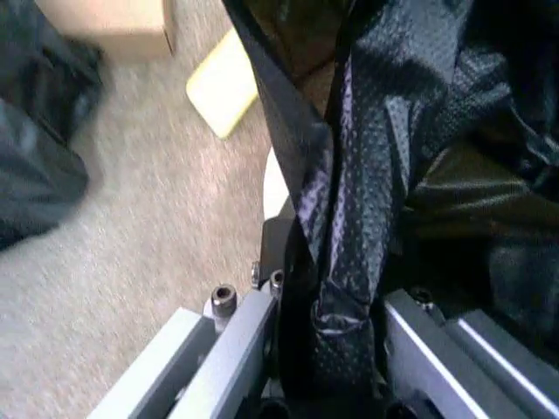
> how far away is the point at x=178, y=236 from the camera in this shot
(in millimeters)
Close to 357 millimeters.
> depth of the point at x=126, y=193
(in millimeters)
It's roughly 351 millimeters from the lens.
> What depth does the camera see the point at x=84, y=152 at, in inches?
It's roughly 13.7 inches from the lens.
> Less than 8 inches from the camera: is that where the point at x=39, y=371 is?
No.
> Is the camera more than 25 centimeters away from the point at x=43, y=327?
Yes.
